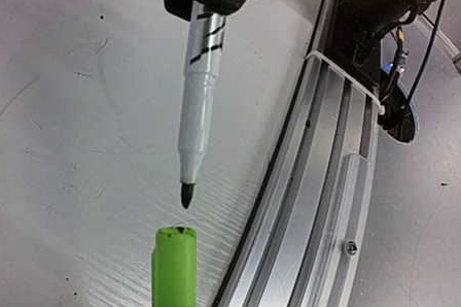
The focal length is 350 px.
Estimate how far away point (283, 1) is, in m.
0.346
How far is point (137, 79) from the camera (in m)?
0.239
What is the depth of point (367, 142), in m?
0.285
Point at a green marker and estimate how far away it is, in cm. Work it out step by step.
Position in the image: (175, 252)
Opposite edges: (152, 299), (196, 299)
Size in the image = 196 - 152 = 44 px
Real size: about 1.2 cm
Distance from the camera = focal length * real size / size in the image = 350 * 1.2 / 44 = 9.5 cm
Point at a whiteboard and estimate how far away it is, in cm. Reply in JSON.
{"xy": [20, 105], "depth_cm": 20.1}
